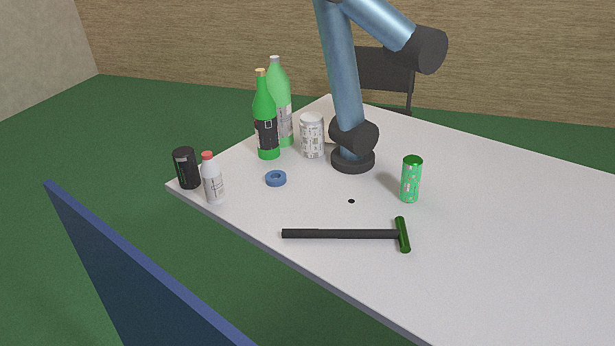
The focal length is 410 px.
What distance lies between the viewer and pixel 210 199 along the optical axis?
1.16 meters

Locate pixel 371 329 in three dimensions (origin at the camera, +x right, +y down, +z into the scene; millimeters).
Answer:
(291, 711, 1837)

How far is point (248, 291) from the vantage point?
6.708 feet

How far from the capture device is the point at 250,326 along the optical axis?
6.156 feet

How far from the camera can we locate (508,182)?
3.955ft

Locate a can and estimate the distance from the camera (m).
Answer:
(410, 178), 1.094 m

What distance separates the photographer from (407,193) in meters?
1.12

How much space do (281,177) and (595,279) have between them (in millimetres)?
827

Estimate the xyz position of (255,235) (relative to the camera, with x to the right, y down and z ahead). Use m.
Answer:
(-0.136, 0.164, 1.060)

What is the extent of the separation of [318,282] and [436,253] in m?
0.30

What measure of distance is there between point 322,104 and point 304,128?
44.2 cm

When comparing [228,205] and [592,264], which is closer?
[592,264]

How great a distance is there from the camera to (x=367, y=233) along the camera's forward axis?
101.8 cm

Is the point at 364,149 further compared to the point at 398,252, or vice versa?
the point at 364,149

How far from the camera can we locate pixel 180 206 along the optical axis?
2.64 m

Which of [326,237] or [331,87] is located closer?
[326,237]

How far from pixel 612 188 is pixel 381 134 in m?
0.70

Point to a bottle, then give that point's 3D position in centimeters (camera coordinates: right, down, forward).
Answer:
(281,100), at (-8.4, -23.7, 132.9)

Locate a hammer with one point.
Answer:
(355, 234)

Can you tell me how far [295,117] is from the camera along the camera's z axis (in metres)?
1.62
